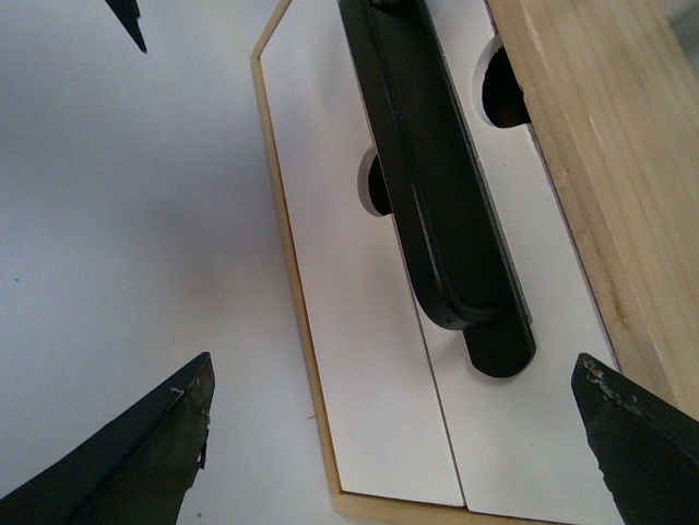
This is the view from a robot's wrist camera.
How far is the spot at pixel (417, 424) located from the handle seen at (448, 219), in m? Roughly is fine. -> 0.10 metres
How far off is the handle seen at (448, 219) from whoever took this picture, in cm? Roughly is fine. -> 17 centimetres
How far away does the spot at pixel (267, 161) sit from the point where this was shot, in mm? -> 336 millimetres
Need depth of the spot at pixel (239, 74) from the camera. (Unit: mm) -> 350 millimetres
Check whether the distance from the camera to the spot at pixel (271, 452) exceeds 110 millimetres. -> Yes
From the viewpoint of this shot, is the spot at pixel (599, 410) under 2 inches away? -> No
